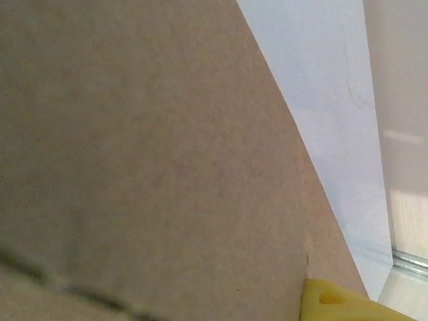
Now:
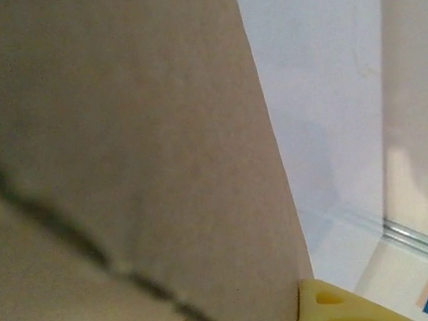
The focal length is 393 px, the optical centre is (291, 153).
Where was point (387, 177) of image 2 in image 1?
[391, 206]
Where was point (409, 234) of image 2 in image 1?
[419, 262]
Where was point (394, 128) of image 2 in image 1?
[392, 156]
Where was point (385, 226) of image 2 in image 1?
[394, 256]
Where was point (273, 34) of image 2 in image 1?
[279, 70]
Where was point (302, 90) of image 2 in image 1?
[306, 118]
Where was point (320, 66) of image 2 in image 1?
[320, 97]
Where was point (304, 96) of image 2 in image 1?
[308, 123]
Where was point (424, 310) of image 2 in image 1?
out of view
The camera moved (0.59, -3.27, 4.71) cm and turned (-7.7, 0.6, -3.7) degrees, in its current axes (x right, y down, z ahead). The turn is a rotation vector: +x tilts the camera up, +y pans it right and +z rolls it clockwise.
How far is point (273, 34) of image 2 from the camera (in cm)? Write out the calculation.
Same point in image 1: (279, 70)
Lens distortion: small
With the camera's turn undone = (279, 70) rotated by (7.7, -0.6, 3.7) degrees = (282, 12)
Disparity in y = 12 - 34 = -22 px
Pixels from centre = 12 - 153 = -141 px
Depth = (focal length · move down - pixels from centre · move ahead) / disparity = (393 · (-3.27) - (-141) · 4.71) / (-22) = (-1285.11 - (-664.11)) / (-22) = -621 / (-22) = 28.2 cm
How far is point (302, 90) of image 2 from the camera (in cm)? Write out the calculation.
Same point in image 1: (306, 118)
Lens distortion: small
With the camera's turn undone = (306, 118) rotated by (7.7, -0.6, 3.7) degrees = (306, 65)
Disparity in y = 65 - 90 = -25 px
Pixels from centre = 65 - 153 = -88 px
Depth = (focal length · move down - pixels from centre · move ahead) / disparity = (393 · (-3.27) - (-88) · 4.71) / (-25) = (-1285.11 - (-414.48)) / (-25) = -870.63 / (-25) = 34.8 cm
